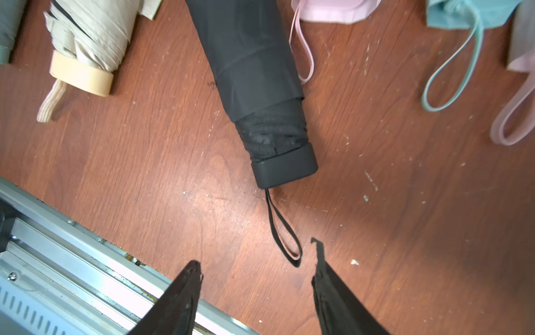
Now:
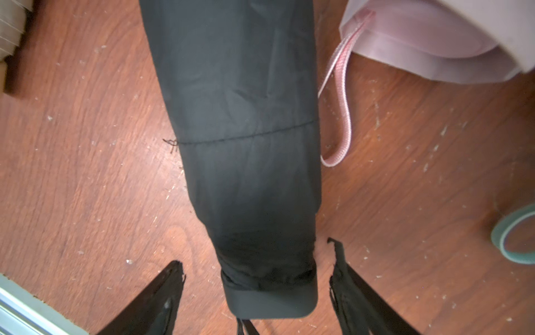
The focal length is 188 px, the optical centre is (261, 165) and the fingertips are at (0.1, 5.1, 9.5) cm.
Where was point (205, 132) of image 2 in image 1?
[233, 62]
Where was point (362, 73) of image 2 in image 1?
[312, 30]
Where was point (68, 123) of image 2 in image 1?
[145, 103]
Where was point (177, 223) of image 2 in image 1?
[217, 152]
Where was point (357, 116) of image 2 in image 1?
[316, 53]
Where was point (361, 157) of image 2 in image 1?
[325, 76]
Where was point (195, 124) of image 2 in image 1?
[227, 60]
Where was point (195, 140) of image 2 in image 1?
[228, 68]
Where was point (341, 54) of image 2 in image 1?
[295, 19]
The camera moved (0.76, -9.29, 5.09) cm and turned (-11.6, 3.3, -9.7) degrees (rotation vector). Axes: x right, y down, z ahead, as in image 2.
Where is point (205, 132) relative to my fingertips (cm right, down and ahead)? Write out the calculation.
Same point in image 1: (233, 62)
Lens distortion: small, but non-square pixels can throw off triangulation
Estimated depth: about 7.5 cm
Right of the camera = (x - centre x) * depth / focal length = (205 - 261) * 7.5 / 188 = -2.2 cm
Down from the camera = (y - centre y) * depth / focal length = (132 - 165) * 7.5 / 188 = -1.3 cm
From the fingertips = (right, down, depth) - fingertips = (-2.2, -1.3, 7.5) - (0.1, 5.1, 9.5) = (-2.3, -6.4, -2.0) cm
Would the fingertips close on that exact spot? no
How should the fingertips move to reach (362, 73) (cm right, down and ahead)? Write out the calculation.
Same point in image 1: (312, 30)
Lens distortion: small, but non-square pixels can throw off triangulation
Estimated depth: about 9.4 cm
Right of the camera: about 5.1 cm
Down from the camera: about -4.3 cm
From the fingertips = (right, down, depth) - fingertips = (5.1, -4.3, 9.4) - (0.1, 5.1, 9.5) = (5.0, -9.4, -0.1) cm
Would the fingertips close on that exact spot? no
